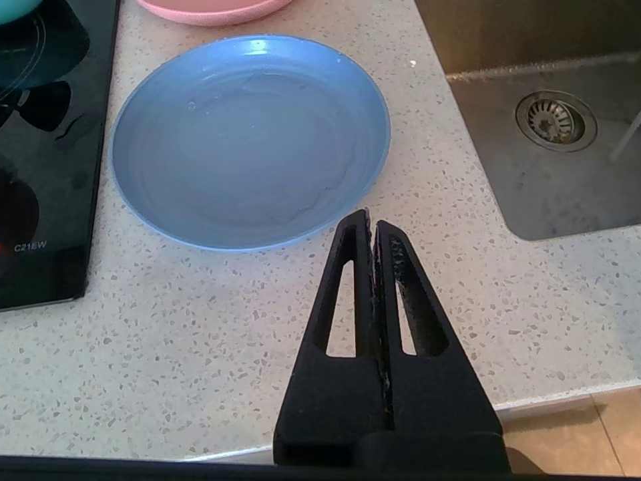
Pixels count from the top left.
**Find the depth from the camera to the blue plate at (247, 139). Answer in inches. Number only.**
14.3

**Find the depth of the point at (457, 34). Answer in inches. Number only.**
25.3

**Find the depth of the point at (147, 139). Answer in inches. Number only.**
13.9

